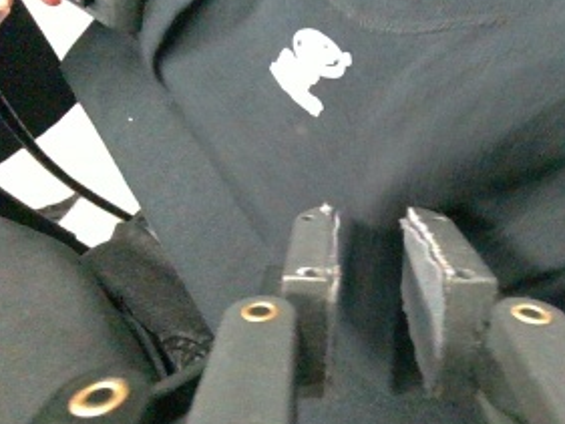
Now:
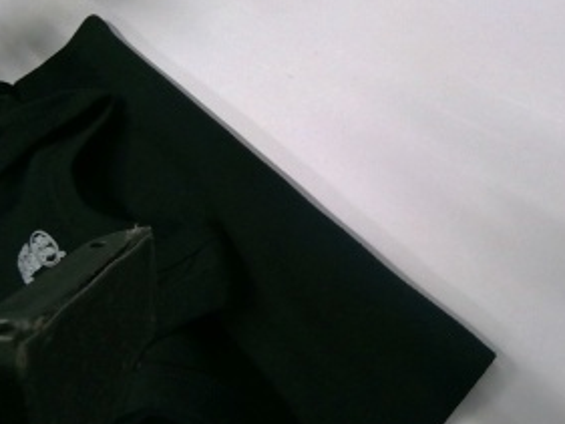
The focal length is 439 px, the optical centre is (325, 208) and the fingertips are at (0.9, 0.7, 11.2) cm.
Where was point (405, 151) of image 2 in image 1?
out of view
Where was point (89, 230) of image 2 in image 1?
[393, 15]
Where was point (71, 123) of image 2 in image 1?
out of view
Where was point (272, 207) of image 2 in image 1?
out of view
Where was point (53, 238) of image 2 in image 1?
[329, 37]
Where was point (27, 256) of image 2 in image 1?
[291, 63]
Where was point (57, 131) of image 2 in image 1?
out of view
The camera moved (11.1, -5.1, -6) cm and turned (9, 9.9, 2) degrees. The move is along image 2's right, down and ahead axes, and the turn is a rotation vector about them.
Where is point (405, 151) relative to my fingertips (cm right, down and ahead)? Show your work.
Same point in image 1: out of view, so can't triangulate
Estimated depth ~ 21.2 cm
Right of the camera = (x - centre x) * depth / focal length = (405 - 325) * 21.2 / 439 = 3.9 cm
Down from the camera = (y - centre y) * depth / focal length = (151 - 208) * 21.2 / 439 = -2.8 cm
Offset = (right, down, depth) - fingertips = (3.9, -2.8, 21.2) - (0.9, 0.7, 11.2) = (3.0, -3.5, 10.0) cm
Between the fingers? no
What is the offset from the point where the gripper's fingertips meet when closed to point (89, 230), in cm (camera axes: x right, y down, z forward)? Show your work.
Same point in image 1: (393, 15)
Lens distortion: small
With the camera's turn undone = (393, 15) rotated by (-9, -9.9, -2) degrees = (310, 93)
Parallax in x = 310 - 89 = 221 px
Pixels from centre = 310 - 325 = -15 px
Depth = (focal length * move right - pixels from centre * move ahead) / parallax = (439 * 11.1 - (-15) * (-6)) / 221 = (4872.9 - 90) / 221 = 4782.9 / 221 = 21.6 cm
Right of the camera = (x - centre x) * depth / focal length = (89 - 325) * 21.6 / 439 = -11.6 cm
Down from the camera = (y - centre y) * depth / focal length = (230 - 208) * 21.6 / 439 = 1.1 cm
Offset = (right, down, depth) - fingertips = (-11.6, 1.1, 21.6) - (0.9, 0.7, 11.2) = (-12.5, 0.4, 10.4) cm
Between the fingers? no
